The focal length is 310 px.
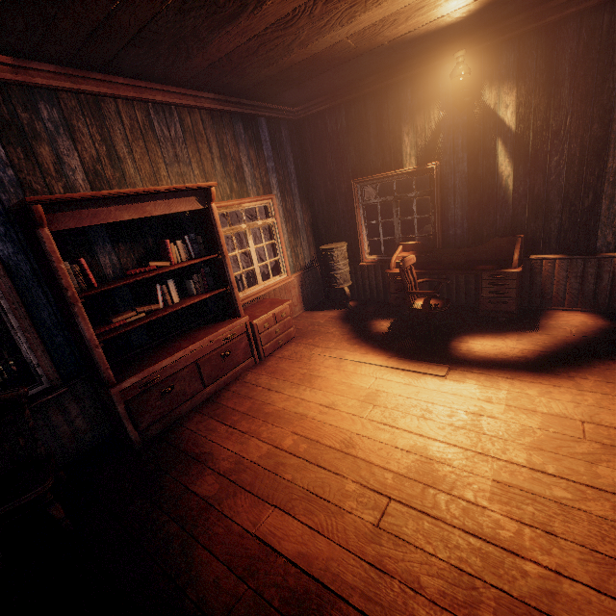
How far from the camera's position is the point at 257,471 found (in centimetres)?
286

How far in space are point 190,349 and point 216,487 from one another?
168cm

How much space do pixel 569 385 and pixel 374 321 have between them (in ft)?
9.36

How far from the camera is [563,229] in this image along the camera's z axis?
442 cm

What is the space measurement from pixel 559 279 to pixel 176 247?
18.3ft

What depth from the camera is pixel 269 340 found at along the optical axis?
5.01m

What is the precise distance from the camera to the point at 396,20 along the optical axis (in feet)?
11.3

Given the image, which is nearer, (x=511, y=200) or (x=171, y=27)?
(x=171, y=27)

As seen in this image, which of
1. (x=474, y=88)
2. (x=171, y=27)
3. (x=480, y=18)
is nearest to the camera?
(x=171, y=27)

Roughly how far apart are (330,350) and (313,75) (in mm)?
4122

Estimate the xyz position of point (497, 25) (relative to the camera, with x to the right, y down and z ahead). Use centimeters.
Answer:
(245, -366, 399)

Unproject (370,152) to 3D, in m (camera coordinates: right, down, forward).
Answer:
(1.12, -2.81, 5.57)

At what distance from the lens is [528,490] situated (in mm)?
2260

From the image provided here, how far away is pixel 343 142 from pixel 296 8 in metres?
3.00

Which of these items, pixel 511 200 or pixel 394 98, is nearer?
pixel 511 200

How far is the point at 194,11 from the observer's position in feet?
8.78

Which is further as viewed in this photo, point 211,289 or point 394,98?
point 394,98

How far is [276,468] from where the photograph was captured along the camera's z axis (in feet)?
9.35

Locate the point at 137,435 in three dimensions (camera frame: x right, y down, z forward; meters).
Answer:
(-1.90, 1.42, 3.42)

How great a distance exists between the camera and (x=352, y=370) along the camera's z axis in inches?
165

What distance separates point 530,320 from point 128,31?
19.4ft

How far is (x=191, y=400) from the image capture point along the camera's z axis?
3.97 metres

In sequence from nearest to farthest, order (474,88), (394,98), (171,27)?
(171,27)
(474,88)
(394,98)
